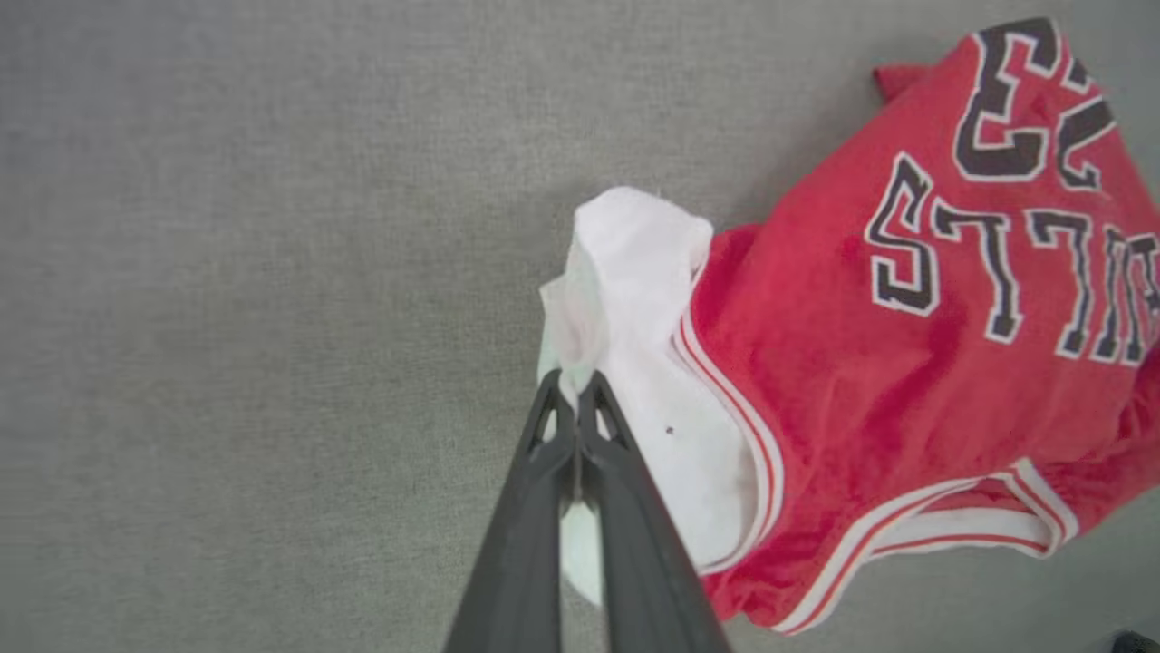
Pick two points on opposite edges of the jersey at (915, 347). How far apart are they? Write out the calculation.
Actual size ≈ 18.2 cm
Edge pixels: (851, 139), (977, 544)
Apparent size = √((977 - 851)² + (544 - 139)²) = 424 px
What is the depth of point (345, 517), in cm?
16.7
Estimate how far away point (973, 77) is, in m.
0.180
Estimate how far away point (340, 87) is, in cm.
18.0
